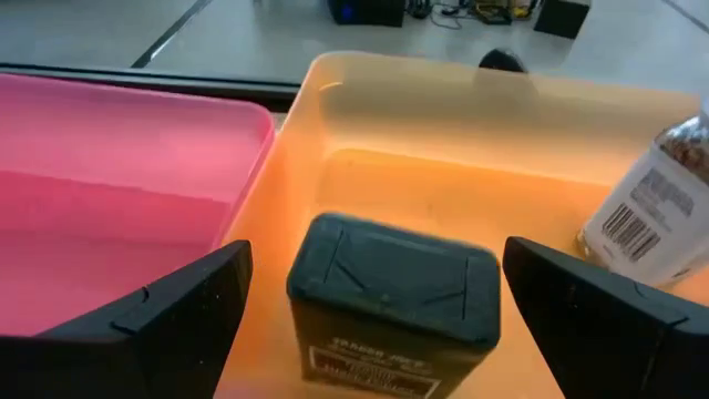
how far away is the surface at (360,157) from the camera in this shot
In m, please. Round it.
0.25
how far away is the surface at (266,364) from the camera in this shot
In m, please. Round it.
0.16
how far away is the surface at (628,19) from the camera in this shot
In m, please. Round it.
2.75
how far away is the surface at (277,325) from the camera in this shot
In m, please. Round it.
0.17
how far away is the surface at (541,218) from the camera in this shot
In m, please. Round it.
0.22
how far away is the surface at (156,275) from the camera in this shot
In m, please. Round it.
0.19
